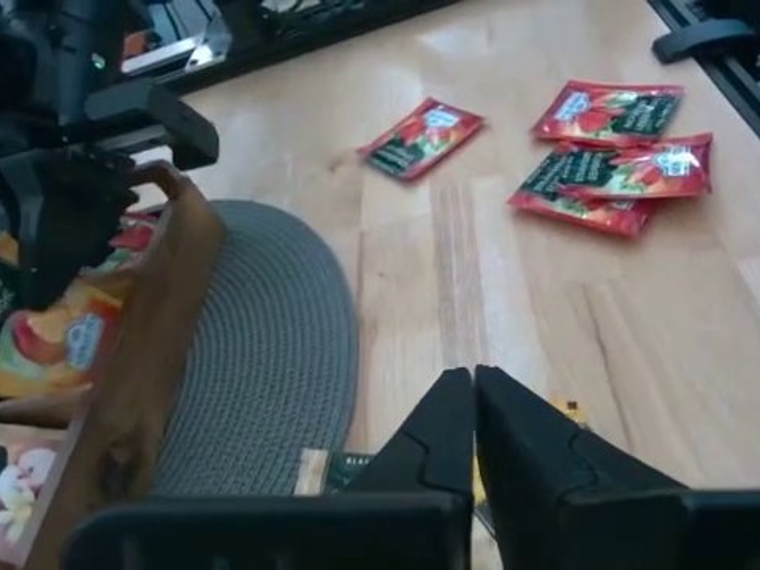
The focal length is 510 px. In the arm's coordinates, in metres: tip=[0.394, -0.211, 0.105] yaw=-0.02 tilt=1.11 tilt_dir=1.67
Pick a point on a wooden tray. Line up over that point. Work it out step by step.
Wooden tray: pixel (102, 472)
Where the gripper would land: (516, 535)
Gap right in the image ≈ -0.176 m
Gap up in the image ≈ 0.032 m
Image right, in the arm's axes = (cos(yaw), sin(yaw)) = (cos(-0.02), sin(-0.02)) = (1.000, -0.020)
Image up, in the arm's axes = (-sin(yaw), cos(yaw)) = (0.020, 1.000)
Move = gap right × image right + gap up × image up = -0.176 × (1.000, -0.020) + 0.032 × (0.020, 1.000) = (-0.175, 0.036) m
Target = tip + move = (0.394, -0.211) + (-0.175, 0.036) = (0.219, -0.175) m
Length of the move = √((-0.175)² + 0.036²) = 0.179 m
Lined up before the move (within 0.02 m)? 0.179 ≥ 0.02, so no
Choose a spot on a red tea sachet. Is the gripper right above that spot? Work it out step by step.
Red tea sachet: pixel (439, 125)
Where the gripper would land: (516, 535)
Gap right in the image ≈ -0.018 m
Gap up in the image ≈ 0.273 m
Image right, in the arm's axes = (cos(yaw), sin(yaw)) = (cos(-0.02), sin(-0.02)) = (1.000, -0.020)
Image up, in the arm's axes = (-sin(yaw), cos(yaw)) = (0.020, 1.000)
Move = gap right × image right + gap up × image up = -0.018 × (1.000, -0.020) + 0.273 × (0.020, 1.000) = (-0.013, 0.273) m
Target = tip + move = (0.394, -0.211) + (-0.013, 0.273) = (0.381, 0.062) m
Length of the move = √((-0.013)² + 0.273²) = 0.273 m
Lined up (within 0.02 m)? 0.273 ≥ 0.02, so no
